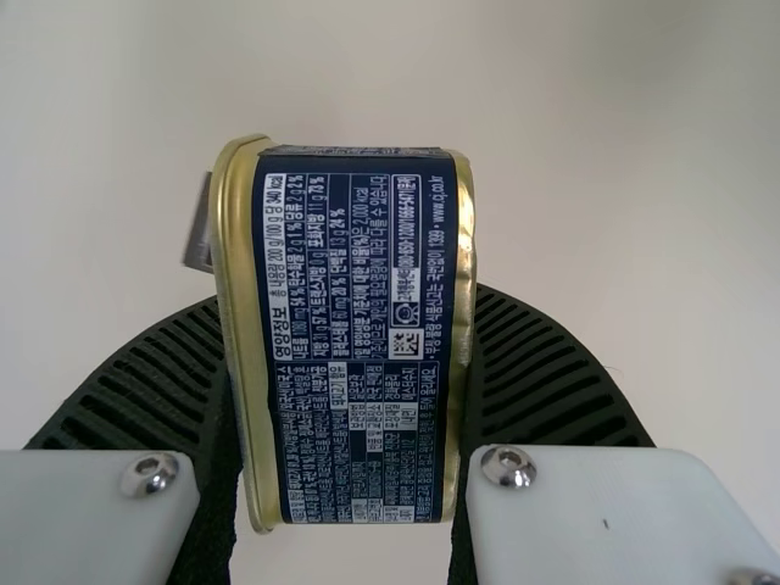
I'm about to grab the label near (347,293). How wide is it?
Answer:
About 1.4 inches.
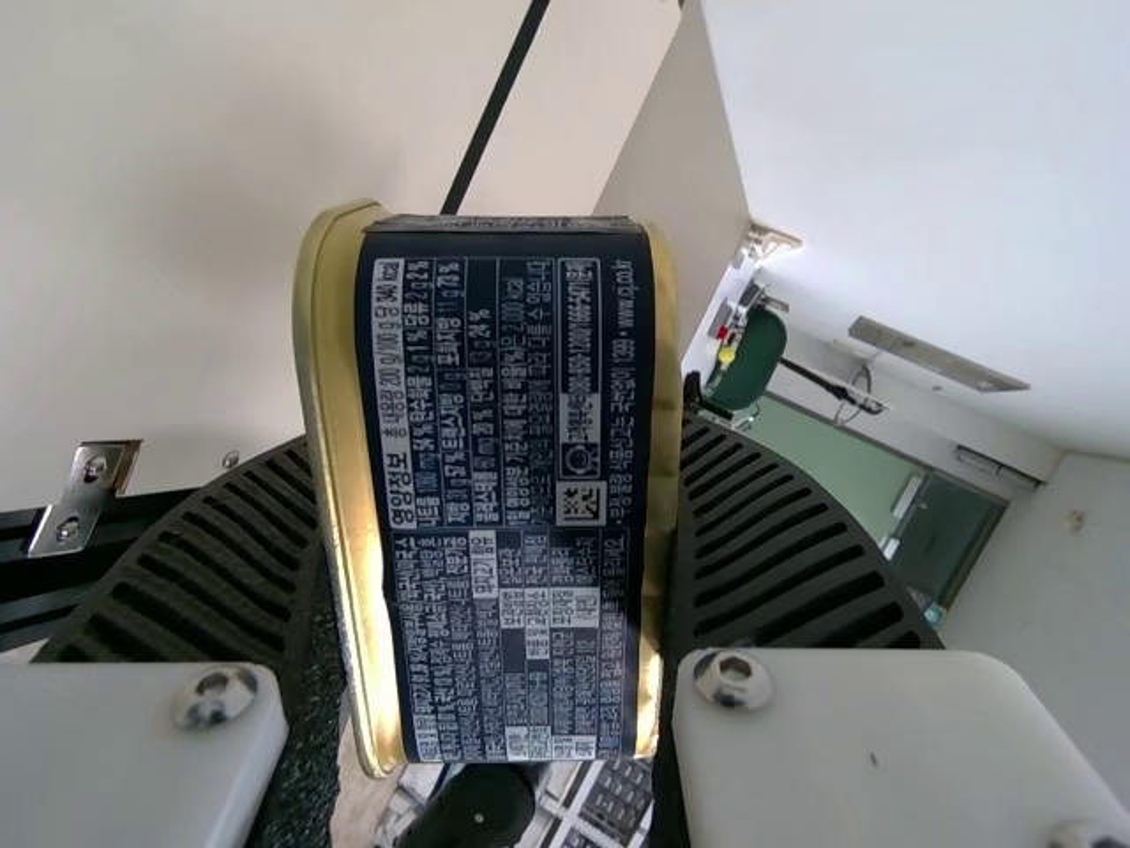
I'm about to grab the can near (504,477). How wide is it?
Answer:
About 1.9 inches.
